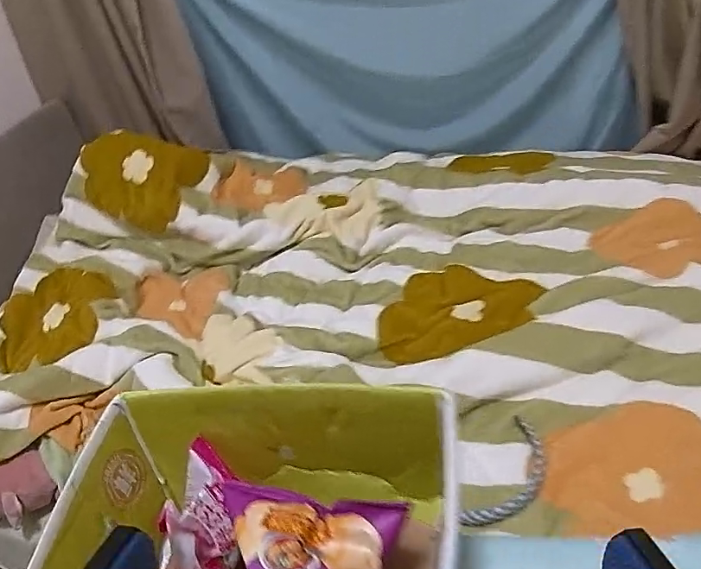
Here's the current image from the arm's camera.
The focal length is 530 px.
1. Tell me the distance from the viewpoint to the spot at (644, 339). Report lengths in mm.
~679 millimeters
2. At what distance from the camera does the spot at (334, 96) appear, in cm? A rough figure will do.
~146 centimeters
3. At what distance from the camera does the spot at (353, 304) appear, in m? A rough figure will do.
~0.87 meters
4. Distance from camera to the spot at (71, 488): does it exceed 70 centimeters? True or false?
false
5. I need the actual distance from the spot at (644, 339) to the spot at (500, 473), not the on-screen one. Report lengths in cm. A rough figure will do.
~31 centimeters
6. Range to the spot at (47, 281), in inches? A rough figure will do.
~40 inches
